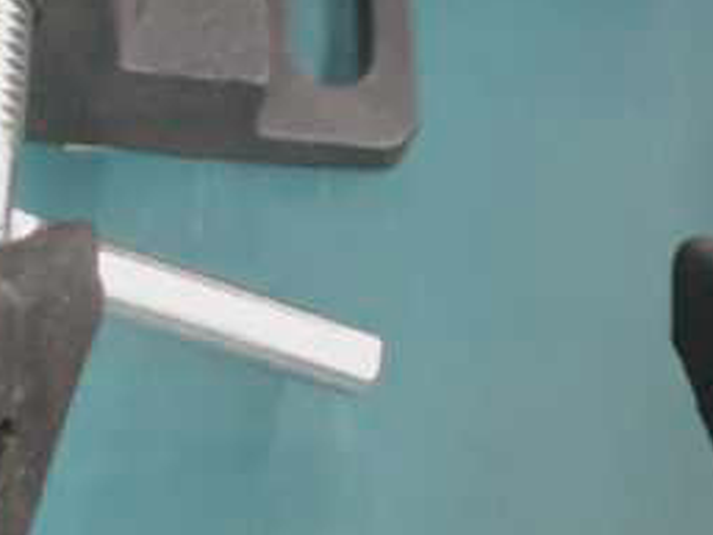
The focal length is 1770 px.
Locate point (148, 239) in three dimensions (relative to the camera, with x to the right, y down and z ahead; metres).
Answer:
(-0.038, -0.005, 0.326)

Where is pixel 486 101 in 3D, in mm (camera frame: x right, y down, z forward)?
(26, -34, 357)

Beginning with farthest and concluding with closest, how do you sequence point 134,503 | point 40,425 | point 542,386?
point 542,386 → point 134,503 → point 40,425

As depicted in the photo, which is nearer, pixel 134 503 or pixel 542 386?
pixel 134 503

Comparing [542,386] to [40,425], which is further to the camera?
[542,386]

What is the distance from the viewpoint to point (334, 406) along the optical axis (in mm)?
321

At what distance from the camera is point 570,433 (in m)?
0.330

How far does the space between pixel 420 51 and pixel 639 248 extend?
5.9 cm

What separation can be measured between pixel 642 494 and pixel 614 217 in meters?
0.057

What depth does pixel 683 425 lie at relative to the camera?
1.106ft

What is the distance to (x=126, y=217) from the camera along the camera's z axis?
32.7 centimetres

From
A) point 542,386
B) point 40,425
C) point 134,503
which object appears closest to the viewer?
point 40,425

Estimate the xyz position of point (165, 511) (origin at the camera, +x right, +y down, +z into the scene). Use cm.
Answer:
(-3.3, 4.2, 30.5)

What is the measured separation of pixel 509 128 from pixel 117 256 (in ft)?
0.348

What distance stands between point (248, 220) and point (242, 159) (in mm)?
12

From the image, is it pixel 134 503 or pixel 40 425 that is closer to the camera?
pixel 40 425

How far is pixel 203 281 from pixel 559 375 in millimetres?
82

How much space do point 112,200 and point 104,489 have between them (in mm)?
55

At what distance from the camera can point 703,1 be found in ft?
1.255

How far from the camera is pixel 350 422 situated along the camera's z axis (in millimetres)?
320

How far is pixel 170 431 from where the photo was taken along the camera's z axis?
1.021ft

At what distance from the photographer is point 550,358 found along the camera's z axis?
13.22 inches

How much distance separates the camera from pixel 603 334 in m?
0.341
